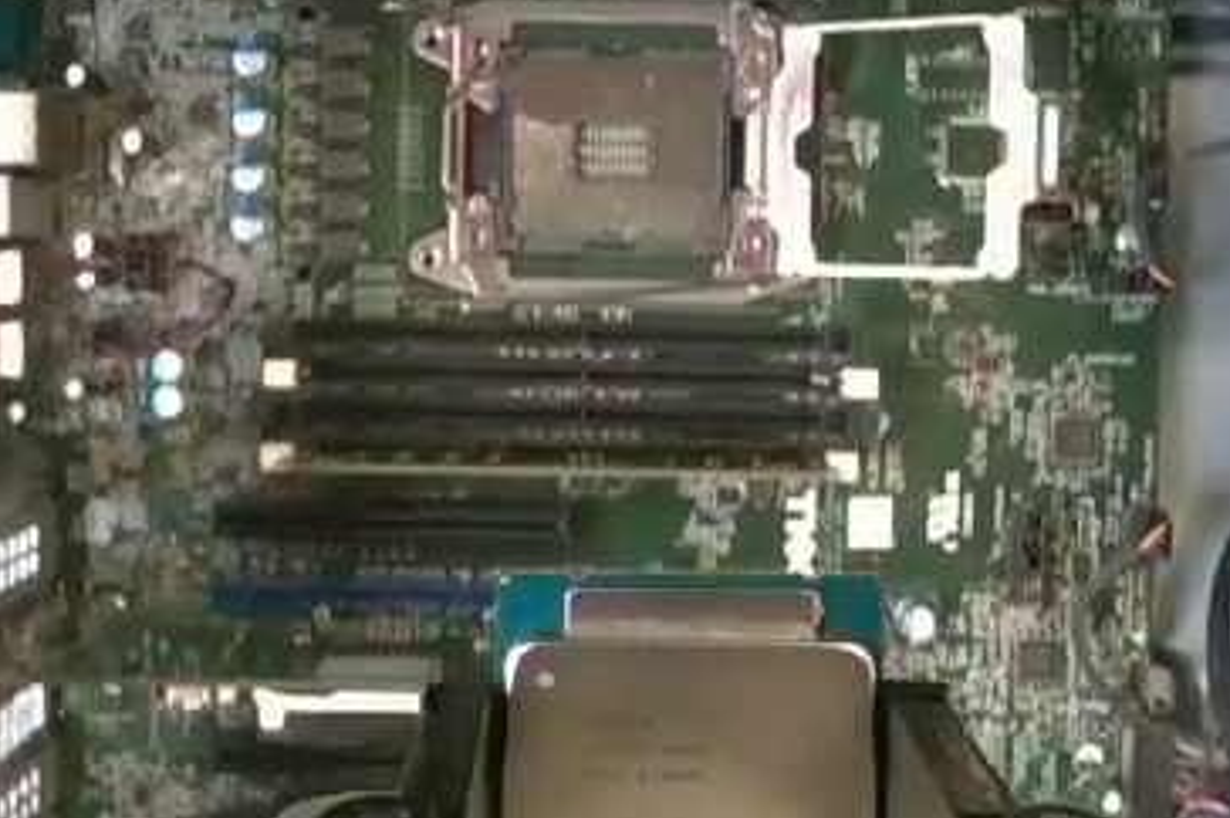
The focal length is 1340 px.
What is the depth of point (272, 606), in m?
0.341
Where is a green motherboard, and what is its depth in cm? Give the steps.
Position in the image: (586, 184)
Opposite edges: (72, 304), (1153, 304)
Size in pixels = 1153 - 72 = 1081 px
Real size ≈ 27.9 cm
Depth = focal length × real size / size in pixels = 1340 × 27.9 / 1081 = 34.6 cm
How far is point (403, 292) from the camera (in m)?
0.344
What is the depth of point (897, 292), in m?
0.345
